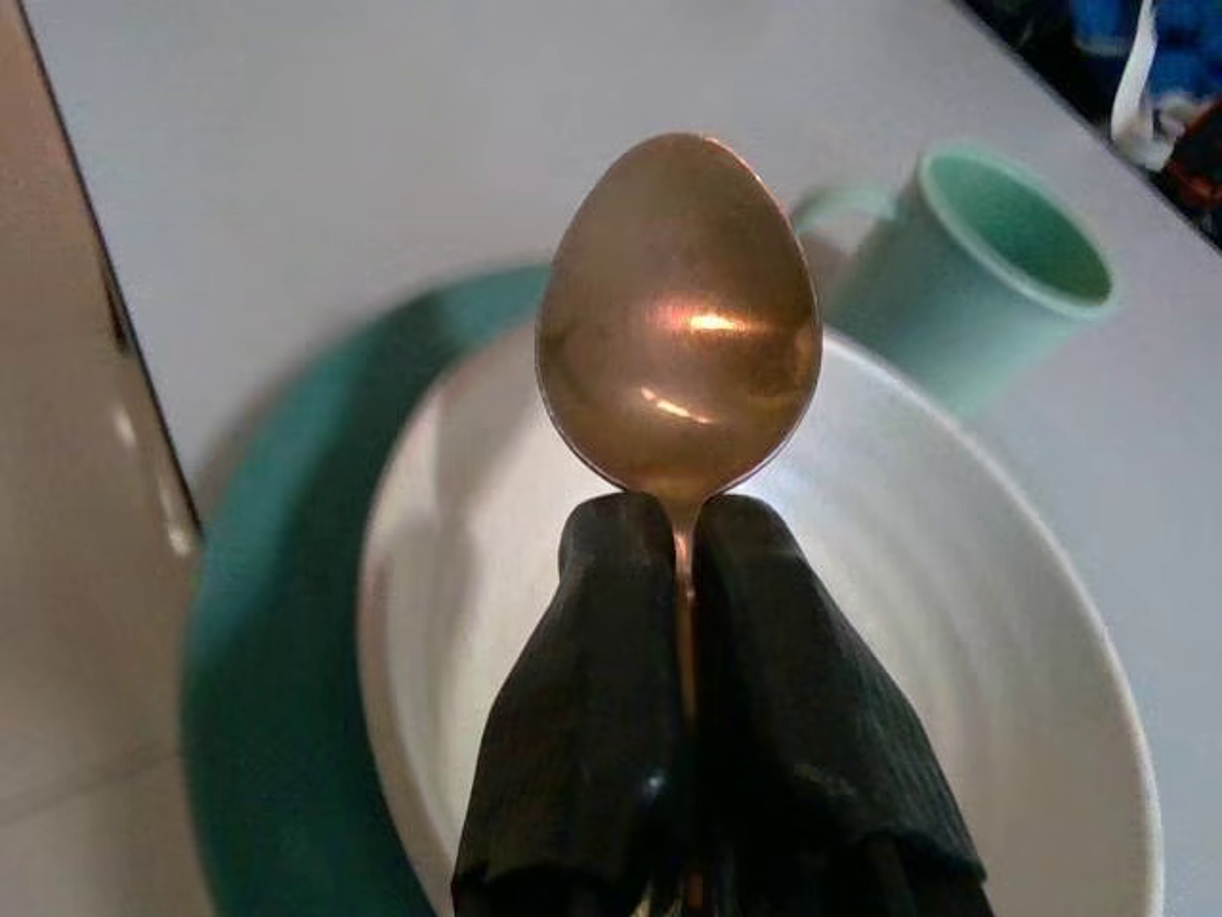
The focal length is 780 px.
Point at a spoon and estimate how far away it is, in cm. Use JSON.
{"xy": [680, 342], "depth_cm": 12.0}
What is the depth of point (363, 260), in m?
0.23
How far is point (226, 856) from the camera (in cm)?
12.6
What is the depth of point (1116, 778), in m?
0.17
